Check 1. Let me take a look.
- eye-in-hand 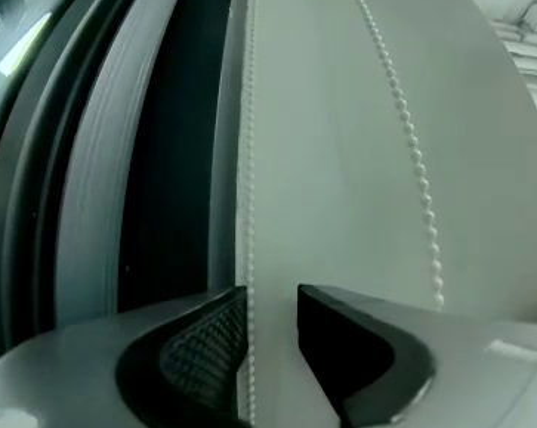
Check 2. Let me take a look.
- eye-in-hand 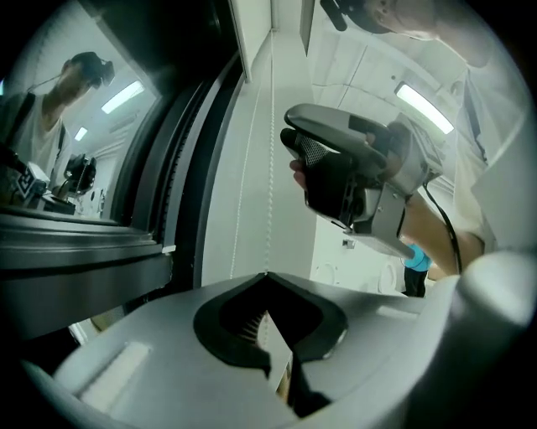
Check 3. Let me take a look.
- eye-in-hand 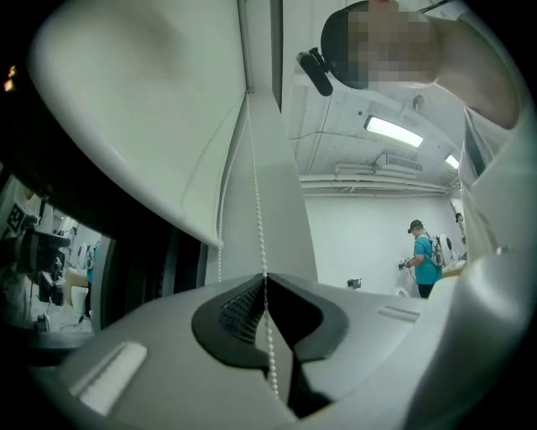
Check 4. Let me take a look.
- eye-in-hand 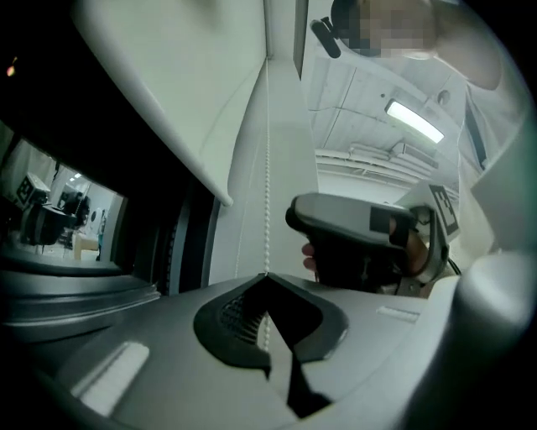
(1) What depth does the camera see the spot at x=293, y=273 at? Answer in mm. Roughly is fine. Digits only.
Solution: 236
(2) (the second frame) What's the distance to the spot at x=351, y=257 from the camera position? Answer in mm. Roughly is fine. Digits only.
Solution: 1773
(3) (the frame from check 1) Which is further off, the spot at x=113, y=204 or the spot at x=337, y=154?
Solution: spot at x=337, y=154
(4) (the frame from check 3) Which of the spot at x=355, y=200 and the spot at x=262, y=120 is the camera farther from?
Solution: spot at x=355, y=200
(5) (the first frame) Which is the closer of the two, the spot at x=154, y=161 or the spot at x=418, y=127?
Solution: spot at x=154, y=161
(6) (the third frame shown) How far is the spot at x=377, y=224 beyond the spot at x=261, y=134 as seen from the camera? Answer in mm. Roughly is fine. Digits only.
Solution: 1504
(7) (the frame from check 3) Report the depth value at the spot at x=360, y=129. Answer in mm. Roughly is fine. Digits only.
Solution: 1350
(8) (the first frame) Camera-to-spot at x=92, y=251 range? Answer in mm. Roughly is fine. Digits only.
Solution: 90
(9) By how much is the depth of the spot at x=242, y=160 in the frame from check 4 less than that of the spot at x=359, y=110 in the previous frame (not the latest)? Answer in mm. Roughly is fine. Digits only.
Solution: 797
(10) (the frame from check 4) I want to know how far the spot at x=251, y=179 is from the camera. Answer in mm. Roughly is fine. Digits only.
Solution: 297
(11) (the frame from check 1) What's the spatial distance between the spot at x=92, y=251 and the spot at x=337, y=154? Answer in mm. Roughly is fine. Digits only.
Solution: 143
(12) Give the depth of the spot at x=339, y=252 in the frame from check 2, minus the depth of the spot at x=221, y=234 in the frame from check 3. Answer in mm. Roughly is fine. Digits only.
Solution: 1522
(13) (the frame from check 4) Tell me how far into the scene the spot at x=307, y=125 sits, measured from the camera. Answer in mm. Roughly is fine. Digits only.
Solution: 345
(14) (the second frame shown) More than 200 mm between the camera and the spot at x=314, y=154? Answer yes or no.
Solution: no
